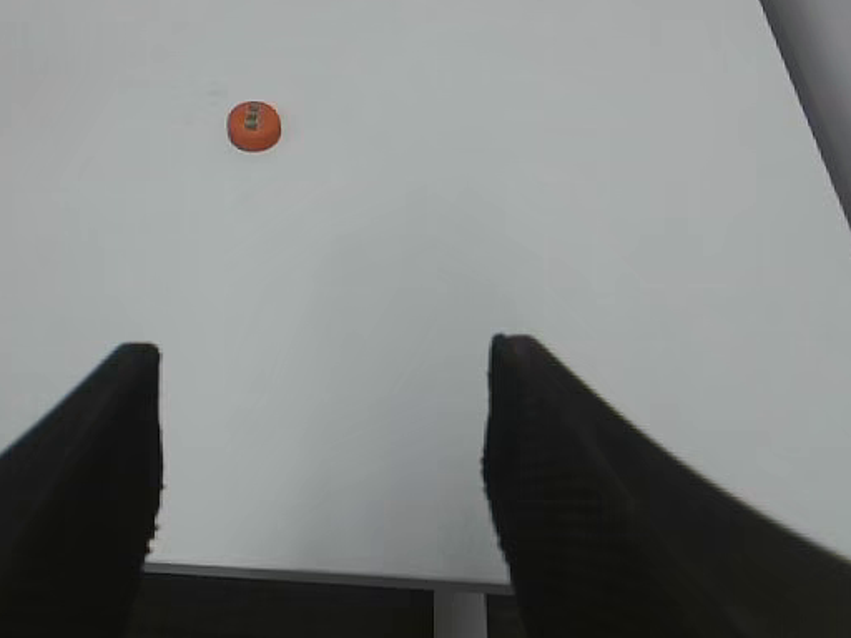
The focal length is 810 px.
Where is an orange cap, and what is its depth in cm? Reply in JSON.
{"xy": [255, 128], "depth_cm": 41.5}
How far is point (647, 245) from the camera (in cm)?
37.9
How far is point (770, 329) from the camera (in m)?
0.354
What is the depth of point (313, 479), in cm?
32.3
